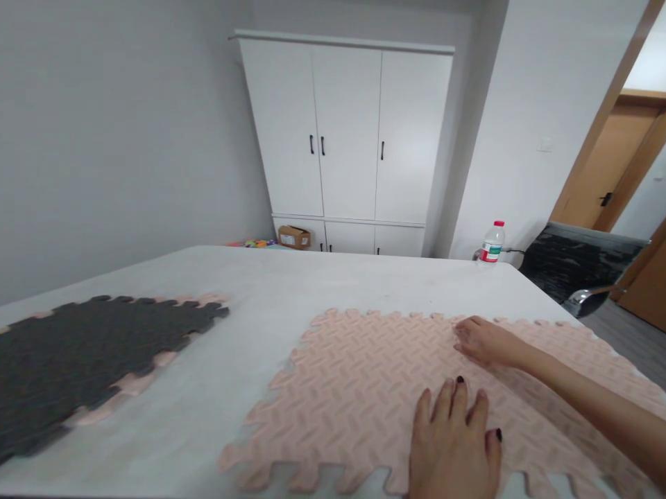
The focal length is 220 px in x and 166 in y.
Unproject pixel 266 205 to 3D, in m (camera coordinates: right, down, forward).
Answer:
(-0.436, -0.420, 1.775)

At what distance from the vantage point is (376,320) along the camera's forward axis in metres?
0.456

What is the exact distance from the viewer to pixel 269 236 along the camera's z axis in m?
1.896

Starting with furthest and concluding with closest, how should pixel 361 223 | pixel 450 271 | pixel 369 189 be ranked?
pixel 361 223, pixel 369 189, pixel 450 271

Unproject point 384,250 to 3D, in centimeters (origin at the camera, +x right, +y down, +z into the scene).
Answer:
(40.1, 0.7, 167.6)

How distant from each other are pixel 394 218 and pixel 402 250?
0.339 metres

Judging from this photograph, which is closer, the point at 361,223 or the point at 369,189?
the point at 369,189

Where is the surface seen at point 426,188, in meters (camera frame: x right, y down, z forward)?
(0.599, -0.542, 1.305)

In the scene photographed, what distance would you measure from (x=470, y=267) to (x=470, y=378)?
51.0cm

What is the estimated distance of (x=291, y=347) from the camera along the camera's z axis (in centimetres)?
42.4

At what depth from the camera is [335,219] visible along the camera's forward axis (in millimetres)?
1665

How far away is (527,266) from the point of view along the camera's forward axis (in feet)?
3.380

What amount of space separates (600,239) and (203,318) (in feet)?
5.063

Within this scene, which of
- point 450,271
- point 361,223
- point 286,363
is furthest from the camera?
point 361,223

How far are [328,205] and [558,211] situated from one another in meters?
1.582

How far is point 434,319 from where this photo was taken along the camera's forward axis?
428 millimetres

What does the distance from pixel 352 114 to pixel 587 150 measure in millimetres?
1355

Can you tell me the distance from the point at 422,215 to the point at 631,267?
186.6 centimetres

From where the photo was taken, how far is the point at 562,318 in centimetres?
36.7

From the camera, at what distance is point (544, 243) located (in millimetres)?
953

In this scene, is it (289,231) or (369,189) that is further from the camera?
(289,231)

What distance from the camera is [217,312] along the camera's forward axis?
1.831ft

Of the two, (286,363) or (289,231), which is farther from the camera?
(289,231)
